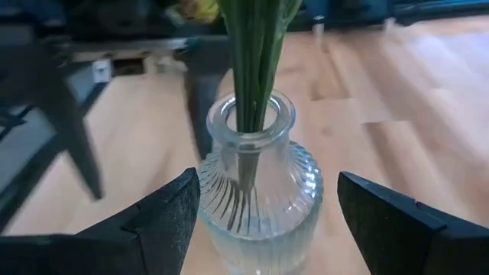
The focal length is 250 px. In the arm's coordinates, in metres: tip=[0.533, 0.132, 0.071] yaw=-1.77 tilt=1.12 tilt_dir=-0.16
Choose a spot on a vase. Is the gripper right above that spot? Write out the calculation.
Vase: pixel (260, 206)
Spot straight below the gripper: (272, 179)
Gap right in the picture ~ -0.006 m
Gap up in the picture ~ -0.009 m
Picture right, in the arm's axes = (cos(yaw), sin(yaw)) = (cos(-1.77), sin(-1.77)) = (-0.198, -0.980)
Picture up, in the arm's axes = (-sin(yaw), cos(yaw)) = (0.980, -0.198)
Move = gap right * picture right + gap up * picture up = -0.006 * (-0.198, -0.980) + (-0.009) * (0.980, -0.198) = (-0.008, 0.008) m
Goal = tip + move = (0.533, 0.132) + (-0.008, 0.008) = (0.525, 0.140) m
Distance to move = sqrt((-0.008)**2 + 0.008**2) = 0.011 m
Lined up (within 0.02 m)? 0.011 < 0.02, so yes
